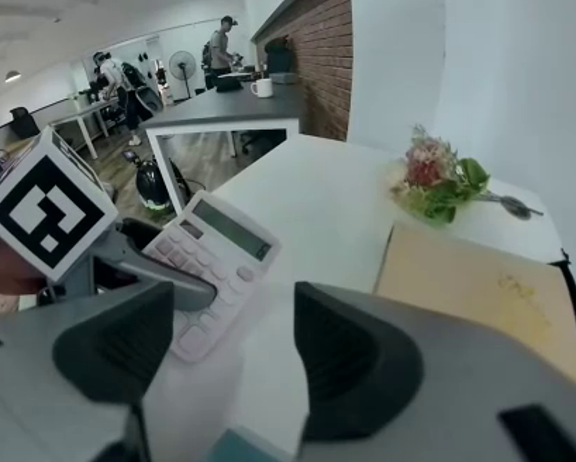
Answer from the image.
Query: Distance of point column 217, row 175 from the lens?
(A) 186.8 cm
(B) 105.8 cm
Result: (A) 186.8 cm
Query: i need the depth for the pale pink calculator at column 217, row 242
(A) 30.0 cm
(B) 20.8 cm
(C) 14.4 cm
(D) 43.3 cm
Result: (B) 20.8 cm
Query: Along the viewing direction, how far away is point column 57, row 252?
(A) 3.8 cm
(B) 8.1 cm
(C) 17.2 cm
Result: (B) 8.1 cm
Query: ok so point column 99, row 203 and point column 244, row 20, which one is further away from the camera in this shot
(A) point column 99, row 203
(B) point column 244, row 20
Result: (B) point column 244, row 20
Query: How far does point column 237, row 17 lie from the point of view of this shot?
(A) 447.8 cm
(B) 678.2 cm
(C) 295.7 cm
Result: (C) 295.7 cm
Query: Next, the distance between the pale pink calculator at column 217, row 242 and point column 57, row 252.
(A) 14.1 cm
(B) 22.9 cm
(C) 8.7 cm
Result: (A) 14.1 cm
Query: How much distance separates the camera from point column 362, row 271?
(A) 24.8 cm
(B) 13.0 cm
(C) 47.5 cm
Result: (A) 24.8 cm
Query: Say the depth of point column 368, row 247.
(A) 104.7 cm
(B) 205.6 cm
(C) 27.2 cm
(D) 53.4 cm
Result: (C) 27.2 cm
